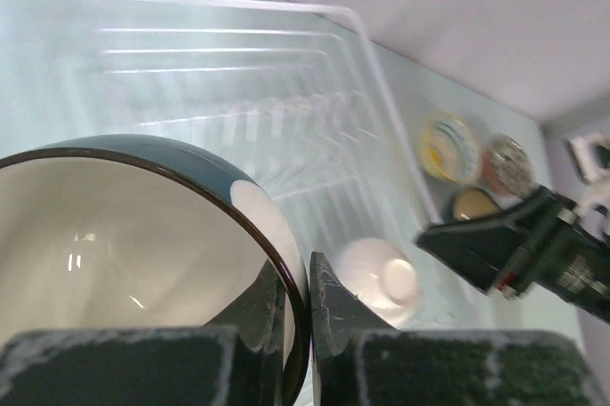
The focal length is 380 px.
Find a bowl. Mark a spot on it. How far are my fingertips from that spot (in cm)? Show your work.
Where the fingertips would meet: at (303, 260), depth: about 14.9 cm
Bowl: at (374, 270), depth: about 41.5 cm
Forward = object depth - fingertip depth = 41.5 - 14.9 = 26.6 cm
Right of the fingertips: about 7.5 cm
Down from the fingertips: about 4.3 cm
Straight-line distance = sqrt(forward^2 + right^2 + down^2) = sqrt(26.6^2 + 7.5^2 + 4.3^2) = 28.0 cm
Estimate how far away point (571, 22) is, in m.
0.613
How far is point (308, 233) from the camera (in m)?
0.486
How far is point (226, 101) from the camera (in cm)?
47.7
